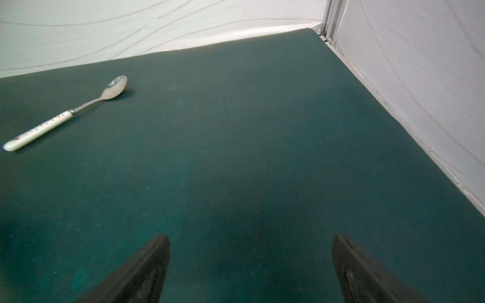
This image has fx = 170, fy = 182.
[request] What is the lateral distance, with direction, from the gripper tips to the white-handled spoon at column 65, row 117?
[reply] left 29.6 cm
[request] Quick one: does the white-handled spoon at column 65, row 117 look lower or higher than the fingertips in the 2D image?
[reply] higher
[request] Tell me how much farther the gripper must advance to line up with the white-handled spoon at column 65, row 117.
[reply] 20.1 cm
